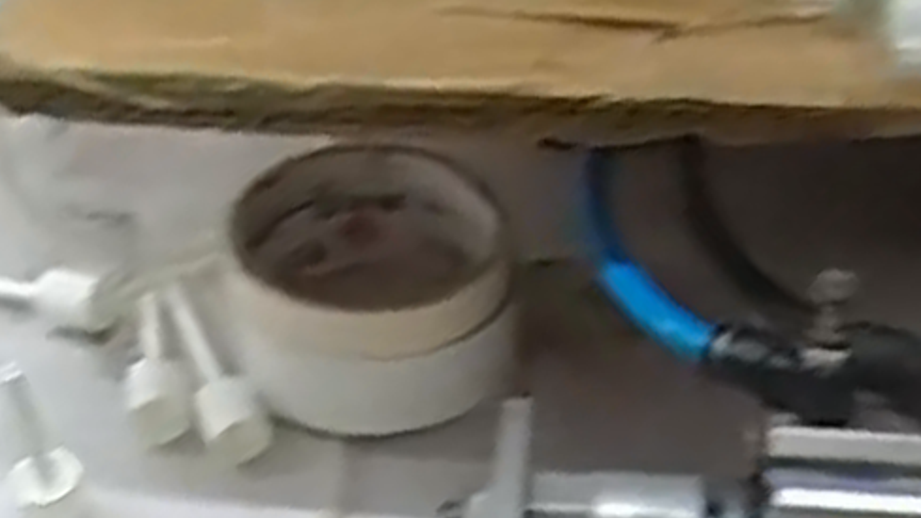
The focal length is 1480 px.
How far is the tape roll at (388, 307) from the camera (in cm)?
45.1
